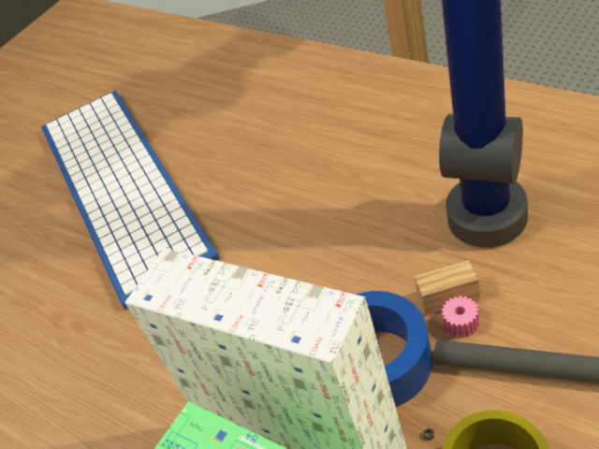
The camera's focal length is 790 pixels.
Prompt: Give the depth of the keyboard located at (123, 192) relative to the camera.
Response: The distance between the lens and the keyboard located at (123, 192) is 1089 millimeters.

Prompt: Give the depth of the gear located at (460, 316) relative to the camera.
Response: The distance between the lens and the gear located at (460, 316) is 817 millimeters.

Prompt: Give the depth of the block located at (446, 286) relative to the camera.
Response: The distance between the lens and the block located at (446, 286) is 828 millimeters.

Prompt: Give the depth of pixel (42, 51) relative to the camera.
Response: The distance between the lens and pixel (42, 51) is 1431 millimeters.

Prompt: Give the depth of pixel (441, 396) relative to the camera.
Response: The distance between the lens and pixel (441, 396) is 786 millimeters.

Prompt: Give the depth of pixel (227, 48) relative to the camera.
Response: The distance between the lens and pixel (227, 48) is 1300 millimeters.

Prompt: Could you estimate how far pixel (458, 137) is from the camera?
Response: The estimated depth of pixel (458, 137) from the camera is 822 millimeters.

